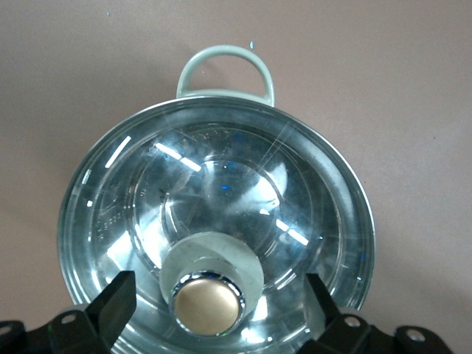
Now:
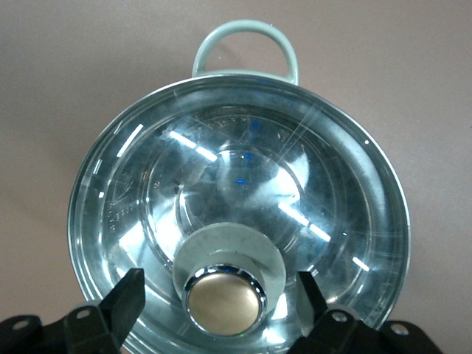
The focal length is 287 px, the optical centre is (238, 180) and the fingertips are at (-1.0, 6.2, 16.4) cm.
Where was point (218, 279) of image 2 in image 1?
[202, 284]
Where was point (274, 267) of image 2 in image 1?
[253, 272]
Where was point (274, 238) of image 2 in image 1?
[256, 243]
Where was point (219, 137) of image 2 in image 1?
[203, 148]
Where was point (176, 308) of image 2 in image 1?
[163, 312]
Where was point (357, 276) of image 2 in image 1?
[330, 278]
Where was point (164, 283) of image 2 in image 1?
[152, 289]
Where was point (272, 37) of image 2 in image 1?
[250, 61]
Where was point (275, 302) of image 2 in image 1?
[254, 304]
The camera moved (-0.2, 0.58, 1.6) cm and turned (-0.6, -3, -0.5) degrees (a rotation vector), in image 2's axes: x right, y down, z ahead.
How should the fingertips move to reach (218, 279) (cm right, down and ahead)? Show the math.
Match in image 1: (202, 284)
Lens distortion: small
Corrected for the turn = (202, 284) rotated by (0.6, 3, 0.5) degrees = (216, 280)
Shift in x = 216 − 218 = -2 px, too small to triangulate
Depth by eye ≈ 14.6 cm
Right of the camera = (x − centre x) × depth / focal length = (218 − 238) × 14.6 / 287 = -1.0 cm
Down from the camera = (y − centre y) × depth / focal length = (279 − 180) × 14.6 / 287 = 5.0 cm
Offset = (right, down, depth) − fingertips = (-1.0, 5.0, 14.6) − (-1.0, 6.2, 16.4) = (0.0, -1.2, -1.8) cm
Between the fingers? maybe
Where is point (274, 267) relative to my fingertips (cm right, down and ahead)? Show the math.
Match in image 1: (253, 272)
Lens distortion: small
Corrected for the turn = (253, 272) rotated by (0.6, 3, 0.5) degrees = (267, 269)
Shift in x = 267 − 274 = -7 px, too small to triangulate
Depth by eye ≈ 17.2 cm
Right of the camera = (x − centre x) × depth / focal length = (274 − 238) × 17.2 / 287 = 2.2 cm
Down from the camera = (y − centre y) × depth / focal length = (267 − 180) × 17.2 / 287 = 5.2 cm
Offset = (right, down, depth) − fingertips = (2.2, 5.2, 17.2) − (-1.0, 6.2, 16.4) = (3.2, -1.0, 0.8) cm
Between the fingers? maybe
